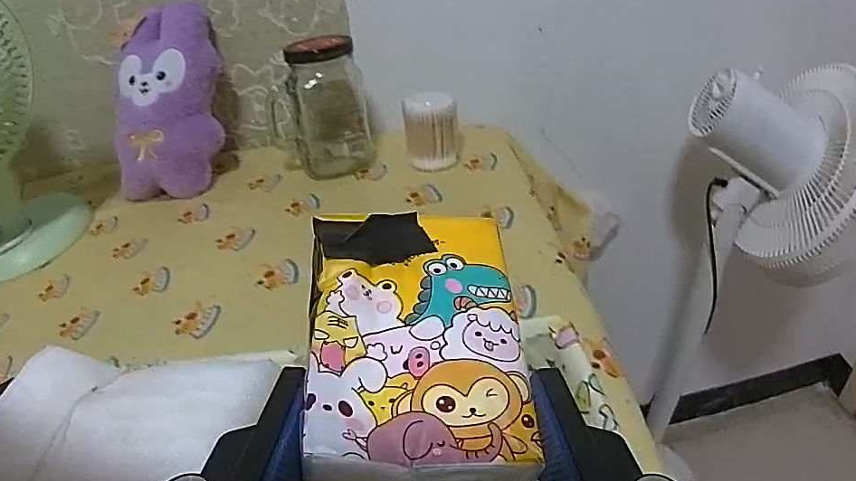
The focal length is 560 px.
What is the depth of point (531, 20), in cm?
61.9
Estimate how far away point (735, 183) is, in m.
0.577
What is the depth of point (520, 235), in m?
0.449
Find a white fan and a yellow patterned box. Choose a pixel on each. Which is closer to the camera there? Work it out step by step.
White fan: at (819, 155), depth ≈ 50.7 cm
Yellow patterned box: at (416, 396), depth ≈ 10.8 cm
Comparison: 10.8 < 50.7
Answer: yellow patterned box
